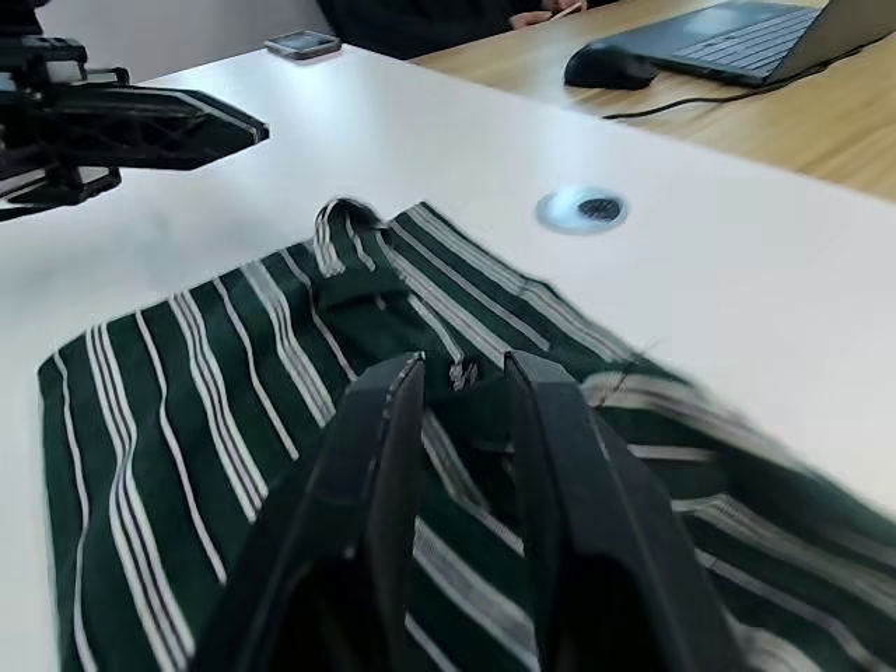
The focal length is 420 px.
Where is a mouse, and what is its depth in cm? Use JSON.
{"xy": [598, 66], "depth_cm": 46.3}
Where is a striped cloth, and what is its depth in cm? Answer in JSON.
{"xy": [185, 405], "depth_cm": 19.6}
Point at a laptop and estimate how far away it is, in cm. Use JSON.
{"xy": [732, 42], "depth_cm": 50.2}
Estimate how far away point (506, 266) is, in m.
0.252
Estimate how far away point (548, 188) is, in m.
0.324
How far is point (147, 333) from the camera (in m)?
0.239
